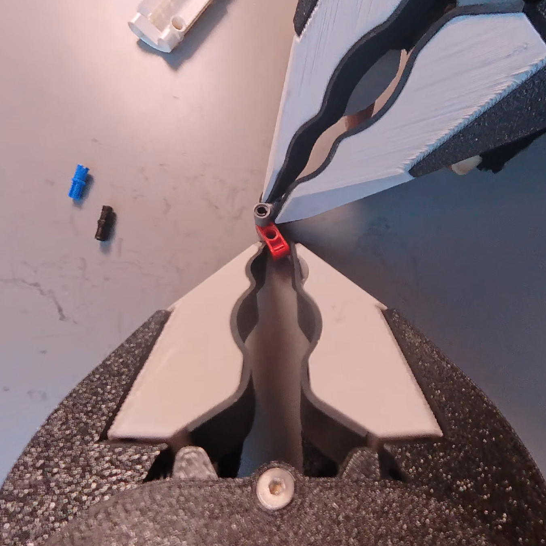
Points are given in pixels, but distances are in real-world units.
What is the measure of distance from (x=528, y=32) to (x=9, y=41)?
0.733 ft

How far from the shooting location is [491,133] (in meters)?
0.086

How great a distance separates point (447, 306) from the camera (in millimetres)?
153

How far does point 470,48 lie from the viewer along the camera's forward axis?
84mm

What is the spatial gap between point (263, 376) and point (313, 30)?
13.1 cm

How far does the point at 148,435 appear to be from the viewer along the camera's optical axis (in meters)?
0.064

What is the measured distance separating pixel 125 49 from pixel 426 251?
18.5 centimetres

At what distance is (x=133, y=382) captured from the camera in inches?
2.93

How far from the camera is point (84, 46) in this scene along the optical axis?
175 mm

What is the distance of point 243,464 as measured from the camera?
0.136 meters

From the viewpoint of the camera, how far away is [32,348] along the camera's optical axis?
0.471 ft

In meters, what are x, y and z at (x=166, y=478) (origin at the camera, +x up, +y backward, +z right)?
(-0.039, -0.061, -0.020)

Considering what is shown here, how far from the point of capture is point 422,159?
9.8 centimetres

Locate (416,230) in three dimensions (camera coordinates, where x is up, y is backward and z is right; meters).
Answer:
(0.021, -0.161, 0.072)

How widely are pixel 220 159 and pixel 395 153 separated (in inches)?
3.62

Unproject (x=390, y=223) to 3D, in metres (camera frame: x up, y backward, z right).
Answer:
(0.024, -0.161, 0.059)
